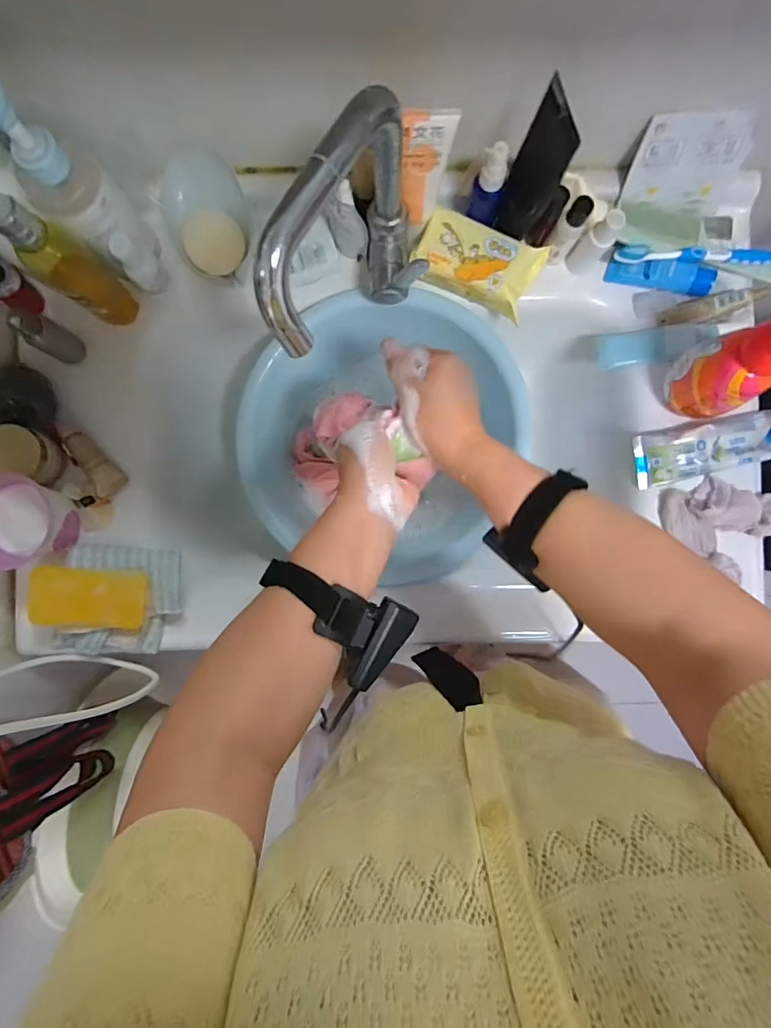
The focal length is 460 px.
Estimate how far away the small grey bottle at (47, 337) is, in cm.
46.1
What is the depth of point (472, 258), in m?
0.465
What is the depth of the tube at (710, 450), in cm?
49.0
